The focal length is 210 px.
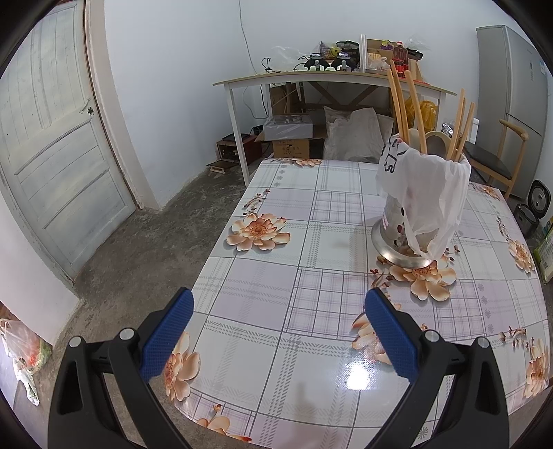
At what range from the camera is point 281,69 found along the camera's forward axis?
1.078 metres

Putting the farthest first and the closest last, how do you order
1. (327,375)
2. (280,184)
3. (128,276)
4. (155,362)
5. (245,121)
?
(245,121), (128,276), (280,184), (327,375), (155,362)

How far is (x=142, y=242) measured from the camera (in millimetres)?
1103

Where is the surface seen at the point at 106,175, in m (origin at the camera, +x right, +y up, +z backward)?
(-1.166, 0.390, -1.070)

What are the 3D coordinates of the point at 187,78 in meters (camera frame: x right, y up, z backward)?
(-0.678, 1.171, -1.196)

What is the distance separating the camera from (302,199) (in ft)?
1.339

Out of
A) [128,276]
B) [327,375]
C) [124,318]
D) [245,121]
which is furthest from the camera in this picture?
[245,121]

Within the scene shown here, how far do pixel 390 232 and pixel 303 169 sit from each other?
28.2 cm

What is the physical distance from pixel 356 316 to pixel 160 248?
1107mm

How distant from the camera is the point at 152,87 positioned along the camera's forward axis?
97.0 centimetres

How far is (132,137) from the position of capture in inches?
38.77

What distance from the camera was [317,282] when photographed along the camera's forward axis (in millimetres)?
270

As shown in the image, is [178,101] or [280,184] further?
[178,101]

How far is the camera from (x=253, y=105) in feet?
5.261

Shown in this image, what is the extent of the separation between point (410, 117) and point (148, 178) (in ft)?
6.457

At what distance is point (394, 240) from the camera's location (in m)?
0.269

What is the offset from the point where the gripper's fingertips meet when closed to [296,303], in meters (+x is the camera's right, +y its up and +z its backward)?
(0.025, -0.052, -0.119)

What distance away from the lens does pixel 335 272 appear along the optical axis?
277mm

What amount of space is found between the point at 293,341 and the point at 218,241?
0.212 meters

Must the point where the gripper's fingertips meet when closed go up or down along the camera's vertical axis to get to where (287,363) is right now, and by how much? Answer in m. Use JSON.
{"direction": "down", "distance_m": 0.103}

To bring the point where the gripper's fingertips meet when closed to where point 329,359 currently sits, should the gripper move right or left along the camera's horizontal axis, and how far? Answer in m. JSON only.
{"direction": "right", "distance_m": 0.056}

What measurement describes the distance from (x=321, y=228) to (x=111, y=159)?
1.499 metres

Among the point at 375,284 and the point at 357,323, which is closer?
the point at 357,323

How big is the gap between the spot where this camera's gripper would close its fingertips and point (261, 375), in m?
0.128

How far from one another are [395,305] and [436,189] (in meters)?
0.147

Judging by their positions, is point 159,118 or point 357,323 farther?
point 159,118

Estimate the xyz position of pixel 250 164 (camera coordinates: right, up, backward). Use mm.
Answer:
(-211, 536, -1619)
